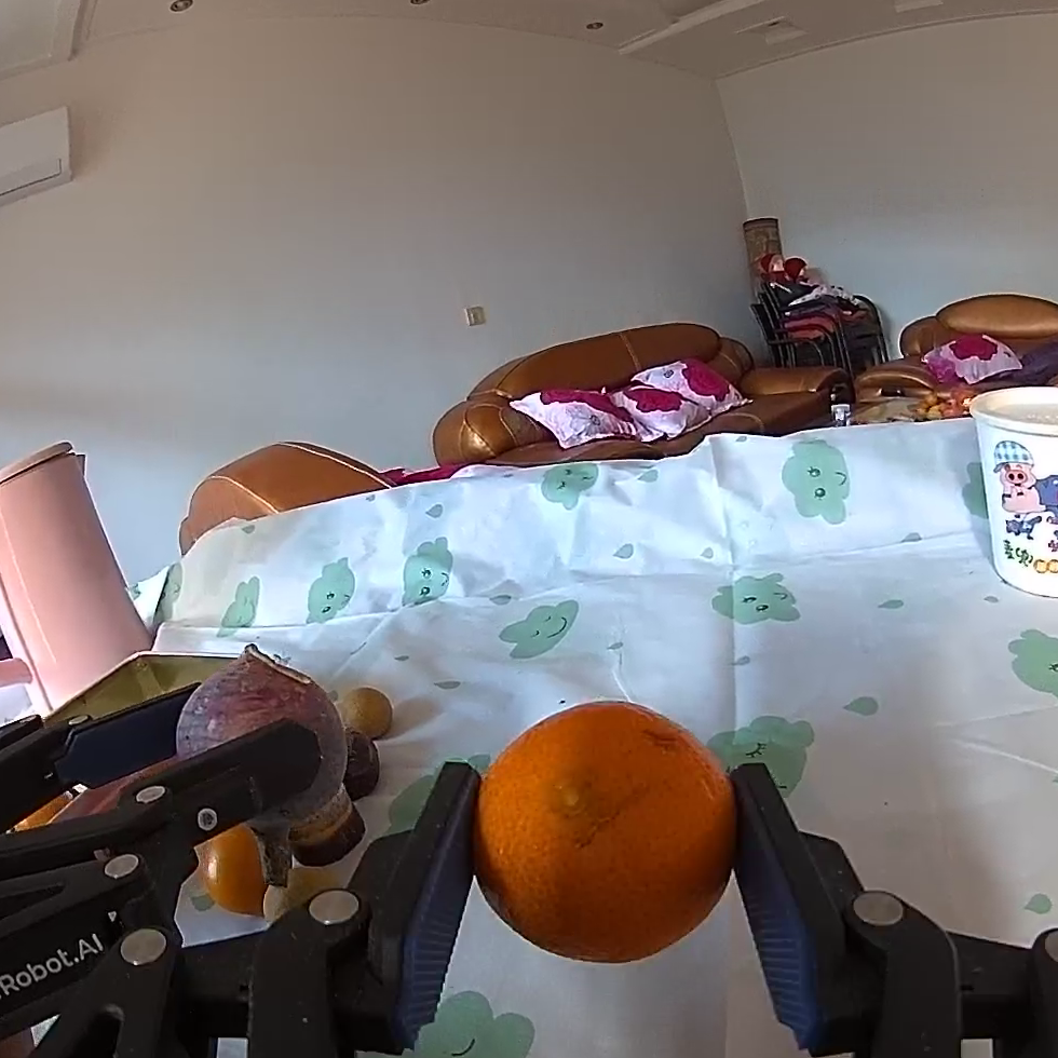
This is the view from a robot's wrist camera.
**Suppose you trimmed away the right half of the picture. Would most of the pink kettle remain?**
yes

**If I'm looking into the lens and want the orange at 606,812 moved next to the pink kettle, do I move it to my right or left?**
right

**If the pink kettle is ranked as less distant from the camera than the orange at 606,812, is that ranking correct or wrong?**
wrong

